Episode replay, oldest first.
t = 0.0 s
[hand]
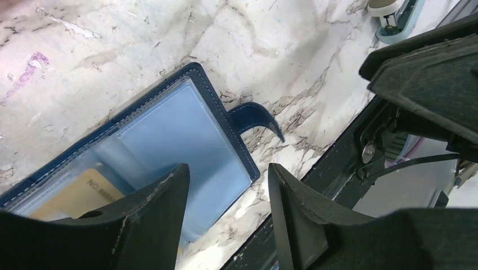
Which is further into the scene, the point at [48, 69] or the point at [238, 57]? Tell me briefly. The more distant is the point at [238, 57].
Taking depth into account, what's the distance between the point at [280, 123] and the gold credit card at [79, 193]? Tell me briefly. About 0.148 m.
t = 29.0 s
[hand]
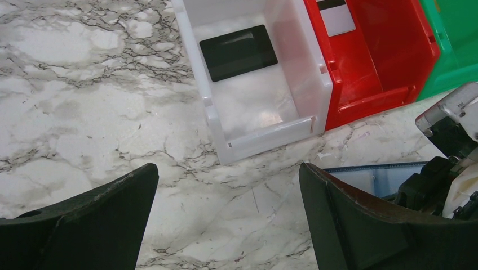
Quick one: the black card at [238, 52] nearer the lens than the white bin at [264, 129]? nope
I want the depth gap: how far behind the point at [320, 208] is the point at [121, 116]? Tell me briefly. By about 0.165 m.
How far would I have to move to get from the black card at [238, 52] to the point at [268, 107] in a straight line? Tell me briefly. About 0.077 m.
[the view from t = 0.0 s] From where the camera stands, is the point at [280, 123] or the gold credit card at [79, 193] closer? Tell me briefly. The closer one is the gold credit card at [79, 193].
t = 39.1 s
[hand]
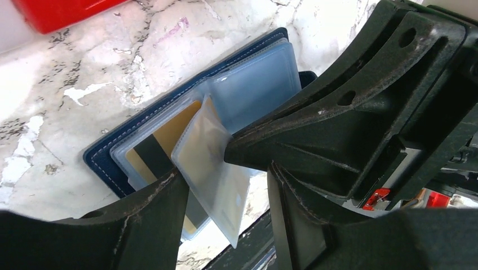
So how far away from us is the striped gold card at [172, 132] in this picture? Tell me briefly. Somewhere near 0.145 m.
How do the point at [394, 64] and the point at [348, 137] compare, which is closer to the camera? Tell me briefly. The point at [394, 64] is closer.
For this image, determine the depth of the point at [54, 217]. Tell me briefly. The point at [54, 217] sits about 0.125 m away.
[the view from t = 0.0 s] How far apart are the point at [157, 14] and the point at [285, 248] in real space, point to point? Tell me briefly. roughly 0.130 m
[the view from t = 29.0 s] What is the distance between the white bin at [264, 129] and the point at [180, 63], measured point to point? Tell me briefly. Roughly 0.134 m.
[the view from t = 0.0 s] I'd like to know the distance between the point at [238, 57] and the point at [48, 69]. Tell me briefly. Close to 0.104 m.
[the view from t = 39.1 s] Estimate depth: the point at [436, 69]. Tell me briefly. 0.093 m or so.
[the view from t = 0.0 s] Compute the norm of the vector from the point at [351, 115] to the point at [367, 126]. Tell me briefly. About 0.033 m, straight-line.
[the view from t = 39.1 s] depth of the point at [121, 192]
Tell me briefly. 0.140 m.
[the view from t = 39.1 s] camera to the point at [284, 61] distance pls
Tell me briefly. Looks like 0.174 m.
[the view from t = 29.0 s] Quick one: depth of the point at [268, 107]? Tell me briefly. I'd say 0.296 m.
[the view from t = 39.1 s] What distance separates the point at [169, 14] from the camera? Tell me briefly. Depth: 0.135 m.
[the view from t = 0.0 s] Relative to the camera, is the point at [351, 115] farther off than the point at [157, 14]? yep
